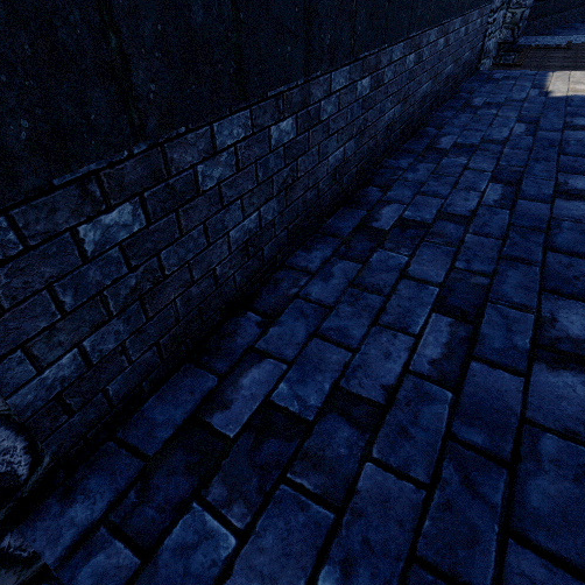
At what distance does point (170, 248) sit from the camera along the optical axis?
5.75 feet

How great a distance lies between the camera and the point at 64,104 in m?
1.13

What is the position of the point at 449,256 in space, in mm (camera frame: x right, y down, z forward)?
(1126, -262, 2808)

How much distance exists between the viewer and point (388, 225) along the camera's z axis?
3.19m

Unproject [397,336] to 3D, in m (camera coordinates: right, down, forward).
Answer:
(0.60, 0.25, 2.21)

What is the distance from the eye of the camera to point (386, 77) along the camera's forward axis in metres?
3.59

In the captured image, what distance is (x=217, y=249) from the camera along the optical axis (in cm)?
208

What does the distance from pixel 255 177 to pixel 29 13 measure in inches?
52.5

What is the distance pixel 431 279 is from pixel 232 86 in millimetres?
1751

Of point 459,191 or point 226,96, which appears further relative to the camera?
point 459,191

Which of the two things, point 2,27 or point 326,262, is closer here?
point 2,27

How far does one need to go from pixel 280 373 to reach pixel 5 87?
1.63 meters

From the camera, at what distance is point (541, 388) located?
6.35 ft

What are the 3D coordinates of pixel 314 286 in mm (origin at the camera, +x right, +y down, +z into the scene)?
(138, -47, 2565)

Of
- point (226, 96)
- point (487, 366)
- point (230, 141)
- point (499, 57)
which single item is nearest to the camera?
point (226, 96)

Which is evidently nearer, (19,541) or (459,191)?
(19,541)

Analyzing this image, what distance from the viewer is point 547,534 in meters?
1.44

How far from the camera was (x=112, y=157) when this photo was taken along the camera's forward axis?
1.34 m

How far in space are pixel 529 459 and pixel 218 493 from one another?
4.27 ft

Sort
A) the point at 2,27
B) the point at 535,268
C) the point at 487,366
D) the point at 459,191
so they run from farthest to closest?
the point at 459,191, the point at 535,268, the point at 487,366, the point at 2,27

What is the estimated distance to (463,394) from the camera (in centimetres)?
190

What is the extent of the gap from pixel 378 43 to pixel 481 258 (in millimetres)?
1993

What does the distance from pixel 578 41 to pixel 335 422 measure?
1754 centimetres
